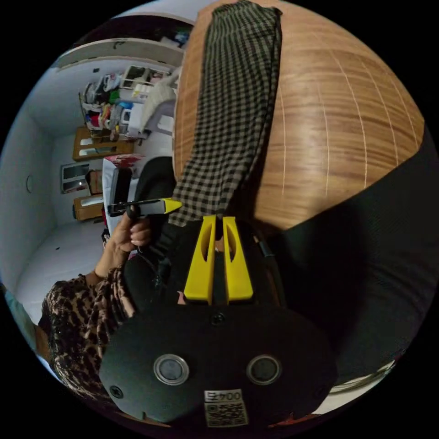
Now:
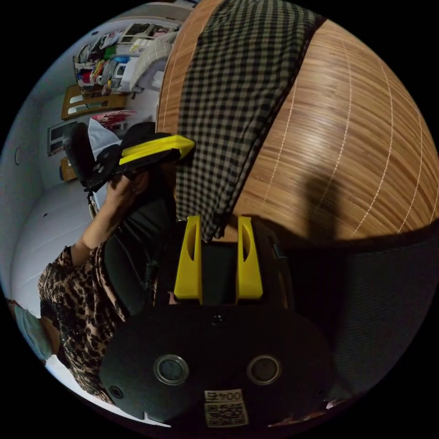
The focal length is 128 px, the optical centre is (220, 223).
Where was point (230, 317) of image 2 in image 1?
on the gripper
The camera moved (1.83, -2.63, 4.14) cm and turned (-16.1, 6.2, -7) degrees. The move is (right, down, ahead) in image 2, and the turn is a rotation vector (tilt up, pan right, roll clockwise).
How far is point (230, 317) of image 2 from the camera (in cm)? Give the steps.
Match in image 1: it moves with the camera, so can't triangulate
Depth ≈ 4.6 cm
